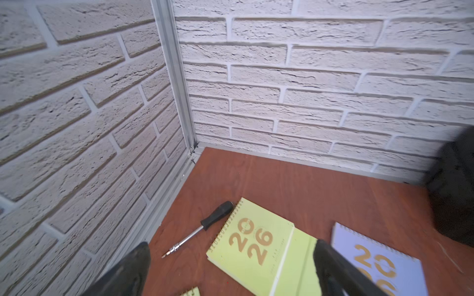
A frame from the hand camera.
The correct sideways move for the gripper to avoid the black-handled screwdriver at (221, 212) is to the right.
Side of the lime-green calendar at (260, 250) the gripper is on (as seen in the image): left
